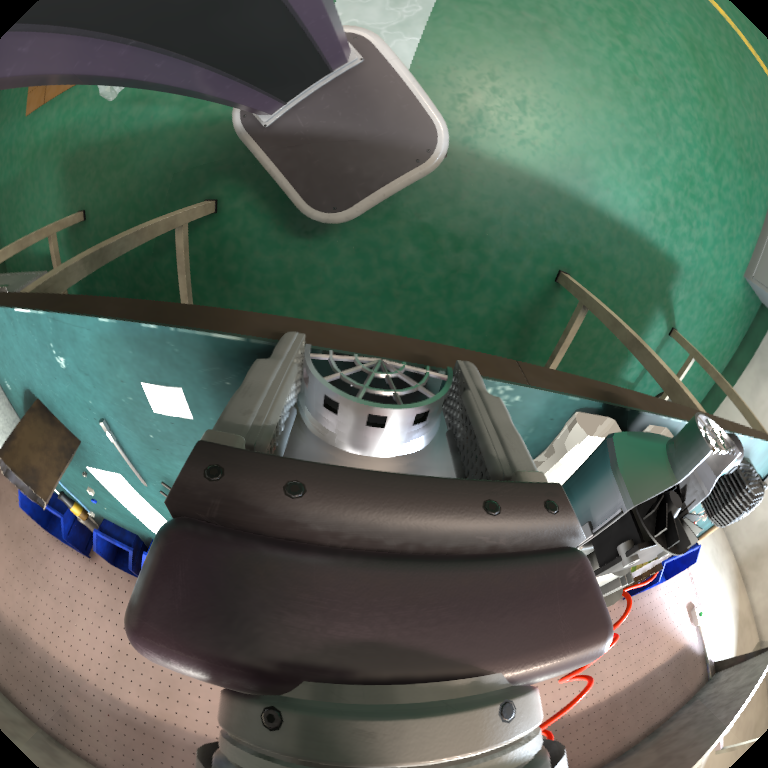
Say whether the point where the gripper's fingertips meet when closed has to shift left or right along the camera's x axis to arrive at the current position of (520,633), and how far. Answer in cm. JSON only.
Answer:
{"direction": "right", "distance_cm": 2.7}

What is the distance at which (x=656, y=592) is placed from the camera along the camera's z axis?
63.5cm

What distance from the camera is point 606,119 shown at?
56.2 cm

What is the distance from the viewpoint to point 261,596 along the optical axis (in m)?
0.038

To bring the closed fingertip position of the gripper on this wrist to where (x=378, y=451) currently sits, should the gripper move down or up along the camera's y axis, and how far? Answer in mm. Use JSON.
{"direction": "down", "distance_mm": 37}

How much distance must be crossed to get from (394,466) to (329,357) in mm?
58

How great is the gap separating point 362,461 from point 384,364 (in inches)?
1.82

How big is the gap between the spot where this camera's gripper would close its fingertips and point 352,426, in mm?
36

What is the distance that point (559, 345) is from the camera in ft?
3.038

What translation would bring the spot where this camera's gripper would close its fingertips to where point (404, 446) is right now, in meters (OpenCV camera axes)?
(0.013, 0.035, -0.014)

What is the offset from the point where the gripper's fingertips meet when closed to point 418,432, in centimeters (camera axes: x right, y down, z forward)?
(1.9, 2.9, -1.4)

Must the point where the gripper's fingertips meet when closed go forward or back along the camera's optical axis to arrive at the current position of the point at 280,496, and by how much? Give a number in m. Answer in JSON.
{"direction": "back", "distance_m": 0.097}

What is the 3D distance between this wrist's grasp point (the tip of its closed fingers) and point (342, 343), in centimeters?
3.5

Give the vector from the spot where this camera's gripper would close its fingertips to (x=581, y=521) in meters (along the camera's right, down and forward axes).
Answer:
(0.136, 0.099, 0.012)

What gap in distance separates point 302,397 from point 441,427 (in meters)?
0.073

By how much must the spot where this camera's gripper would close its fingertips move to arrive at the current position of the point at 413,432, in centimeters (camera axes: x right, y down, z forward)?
(1.6, 2.8, -1.6)

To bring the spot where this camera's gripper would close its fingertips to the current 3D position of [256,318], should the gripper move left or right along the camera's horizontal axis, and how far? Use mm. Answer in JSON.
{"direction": "left", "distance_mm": 76}

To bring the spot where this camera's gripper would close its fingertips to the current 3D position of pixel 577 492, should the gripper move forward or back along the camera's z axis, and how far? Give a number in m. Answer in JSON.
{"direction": "forward", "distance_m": 0.028}

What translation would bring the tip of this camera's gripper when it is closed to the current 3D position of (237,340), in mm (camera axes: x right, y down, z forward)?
(-79, -18, 8)

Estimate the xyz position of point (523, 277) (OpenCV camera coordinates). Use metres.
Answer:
(0.487, -0.372, 0.970)
